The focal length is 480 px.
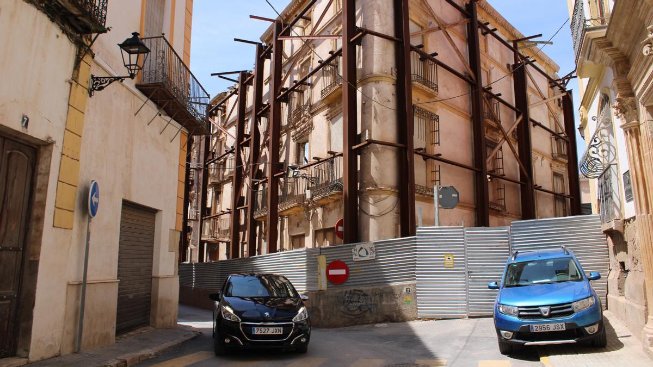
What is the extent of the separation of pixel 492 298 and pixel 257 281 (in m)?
6.62

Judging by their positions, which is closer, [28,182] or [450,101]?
[28,182]

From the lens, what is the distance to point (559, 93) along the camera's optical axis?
1296 inches

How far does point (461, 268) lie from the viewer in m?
13.5

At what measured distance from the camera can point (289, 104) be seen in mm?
24984

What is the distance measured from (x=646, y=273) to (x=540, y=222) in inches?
197

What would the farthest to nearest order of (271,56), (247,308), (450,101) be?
(271,56), (450,101), (247,308)

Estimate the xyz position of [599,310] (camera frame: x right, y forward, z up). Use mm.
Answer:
(4399, 7703, -2044)

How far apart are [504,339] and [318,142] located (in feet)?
48.9

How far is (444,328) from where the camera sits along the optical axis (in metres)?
11.7

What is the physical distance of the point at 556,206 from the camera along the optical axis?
29391 mm

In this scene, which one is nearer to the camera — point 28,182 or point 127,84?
point 28,182

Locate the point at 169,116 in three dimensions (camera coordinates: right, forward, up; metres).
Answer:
(-4.46, 13.57, 1.92)

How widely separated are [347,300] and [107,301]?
282 inches

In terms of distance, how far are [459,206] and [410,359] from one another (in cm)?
1300

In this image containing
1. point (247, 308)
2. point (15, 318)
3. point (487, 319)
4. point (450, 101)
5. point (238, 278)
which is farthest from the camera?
point (450, 101)

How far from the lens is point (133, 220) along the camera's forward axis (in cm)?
1181

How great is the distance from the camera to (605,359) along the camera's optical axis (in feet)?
23.5

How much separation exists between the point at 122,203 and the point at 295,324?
521 centimetres

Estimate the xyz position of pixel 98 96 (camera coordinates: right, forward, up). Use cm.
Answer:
(-468, 983, 179)

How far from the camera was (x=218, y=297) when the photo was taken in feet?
32.2

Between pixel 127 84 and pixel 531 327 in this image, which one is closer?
pixel 531 327

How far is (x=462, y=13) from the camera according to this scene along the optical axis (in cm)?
2367
